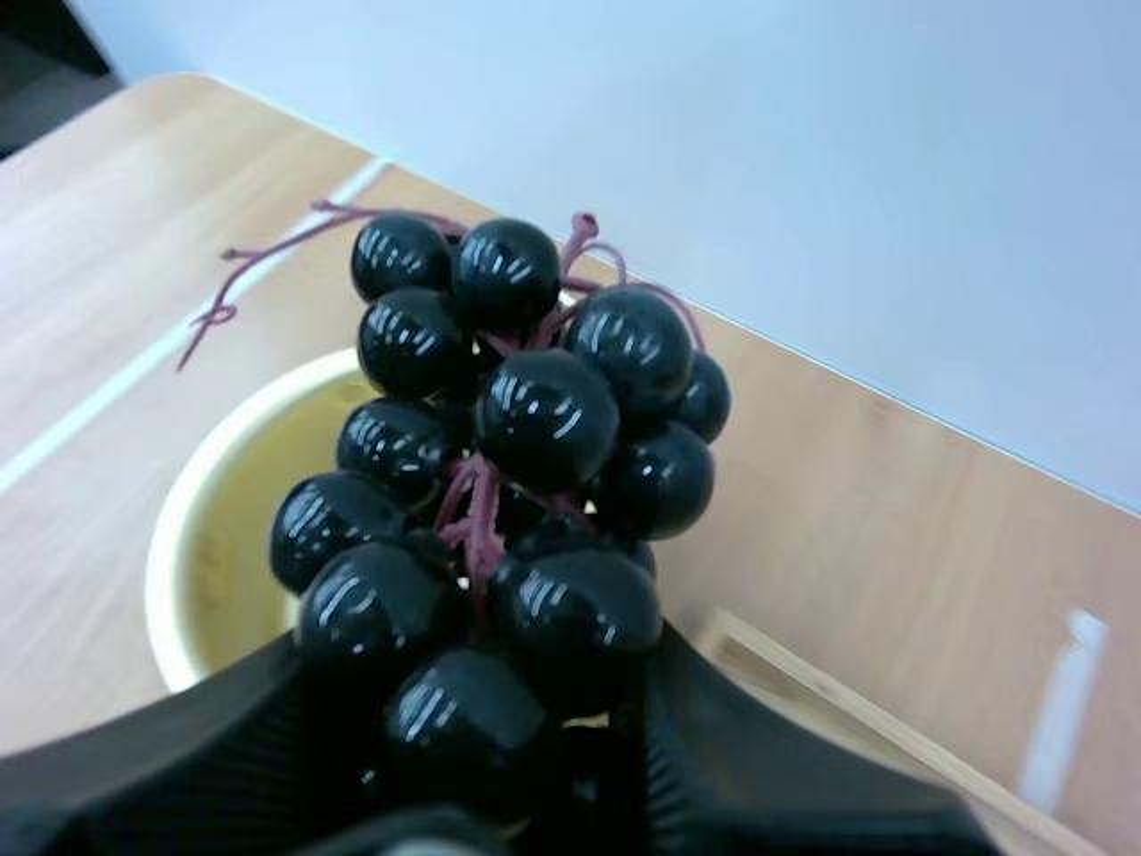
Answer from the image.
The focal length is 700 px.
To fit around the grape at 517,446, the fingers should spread 2.1 centimetres.
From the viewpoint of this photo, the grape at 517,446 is 9.9 centimetres away.
